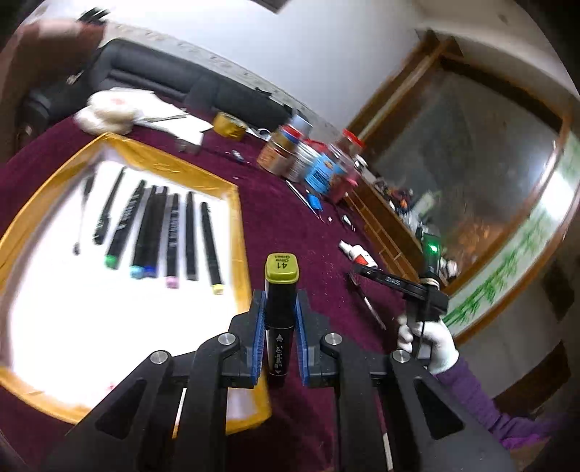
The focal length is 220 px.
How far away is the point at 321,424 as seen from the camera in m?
0.169

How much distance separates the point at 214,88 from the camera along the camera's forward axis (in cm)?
119.3

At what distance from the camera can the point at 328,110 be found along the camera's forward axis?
5.668 feet

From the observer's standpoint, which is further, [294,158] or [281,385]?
[294,158]

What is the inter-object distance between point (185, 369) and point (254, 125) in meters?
1.635

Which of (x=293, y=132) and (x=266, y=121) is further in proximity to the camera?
(x=266, y=121)

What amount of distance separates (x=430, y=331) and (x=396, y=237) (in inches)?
38.77

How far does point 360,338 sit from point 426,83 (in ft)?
6.400

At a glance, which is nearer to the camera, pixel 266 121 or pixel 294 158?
pixel 294 158

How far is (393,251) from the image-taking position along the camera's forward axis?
111.8 cm

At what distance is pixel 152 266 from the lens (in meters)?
0.186

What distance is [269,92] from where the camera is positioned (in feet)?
4.926

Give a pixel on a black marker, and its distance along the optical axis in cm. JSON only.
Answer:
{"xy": [280, 320], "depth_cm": 10.6}

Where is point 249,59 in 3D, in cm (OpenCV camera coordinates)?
(-22.4, -134.6, 126.9)

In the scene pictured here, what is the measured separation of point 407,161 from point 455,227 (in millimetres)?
619

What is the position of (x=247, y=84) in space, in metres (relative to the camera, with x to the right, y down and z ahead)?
(-0.243, -1.189, 1.409)

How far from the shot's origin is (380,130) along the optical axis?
1.454 m

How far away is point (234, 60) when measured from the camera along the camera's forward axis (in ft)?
4.103

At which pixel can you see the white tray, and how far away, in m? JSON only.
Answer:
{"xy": [237, 232], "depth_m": 0.257}
